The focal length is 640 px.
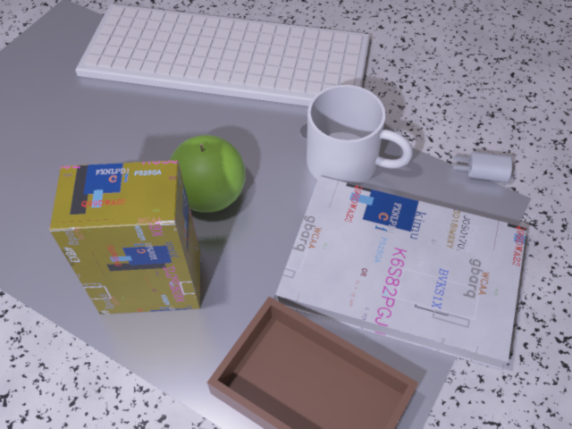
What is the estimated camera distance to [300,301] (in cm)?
61.2

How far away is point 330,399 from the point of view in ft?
1.89

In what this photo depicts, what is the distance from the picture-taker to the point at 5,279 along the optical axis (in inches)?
25.69

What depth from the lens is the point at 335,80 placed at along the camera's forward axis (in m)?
0.78

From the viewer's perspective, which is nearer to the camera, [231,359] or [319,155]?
[231,359]

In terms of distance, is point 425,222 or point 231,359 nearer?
point 231,359

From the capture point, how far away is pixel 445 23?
0.86 meters

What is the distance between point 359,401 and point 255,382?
0.10 meters

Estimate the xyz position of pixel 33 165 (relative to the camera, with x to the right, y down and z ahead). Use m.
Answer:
(-0.291, -0.056, 0.734)

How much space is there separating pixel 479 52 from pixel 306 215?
356mm

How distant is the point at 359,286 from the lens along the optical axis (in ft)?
2.04

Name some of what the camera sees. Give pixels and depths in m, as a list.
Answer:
- charger (486, 166): 0.699 m
- box (129, 235): 0.512 m
- mug (349, 122): 0.736 m
- book (407, 271): 0.629 m

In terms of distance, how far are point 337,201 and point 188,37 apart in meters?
0.32

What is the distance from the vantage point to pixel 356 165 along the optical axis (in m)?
0.68

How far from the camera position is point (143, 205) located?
0.51 metres

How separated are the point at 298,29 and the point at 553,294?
0.45m

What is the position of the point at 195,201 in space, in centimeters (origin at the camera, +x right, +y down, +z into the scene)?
(-9.3, -1.3, 65.0)

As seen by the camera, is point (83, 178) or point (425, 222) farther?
point (425, 222)
